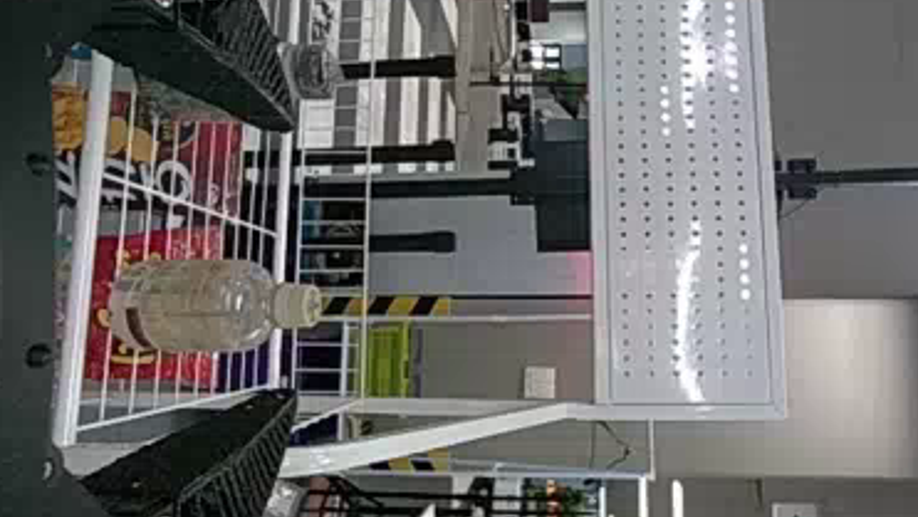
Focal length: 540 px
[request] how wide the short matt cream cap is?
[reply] Around 3.1 centimeters
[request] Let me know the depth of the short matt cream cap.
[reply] Around 35.9 centimeters
